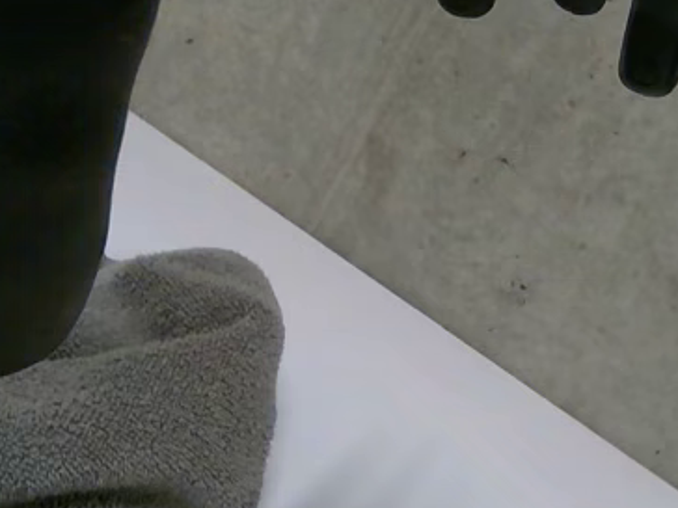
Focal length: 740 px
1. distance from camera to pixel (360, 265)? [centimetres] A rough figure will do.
I'd say 74 cm.
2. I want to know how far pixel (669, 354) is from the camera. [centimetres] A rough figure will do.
It's about 62 cm away.
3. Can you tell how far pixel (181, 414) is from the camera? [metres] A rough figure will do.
0.30 m or so.
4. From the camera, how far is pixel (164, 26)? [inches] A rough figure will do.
Looks like 31 in.
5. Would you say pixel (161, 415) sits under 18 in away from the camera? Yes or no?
yes
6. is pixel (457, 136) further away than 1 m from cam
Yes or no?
no
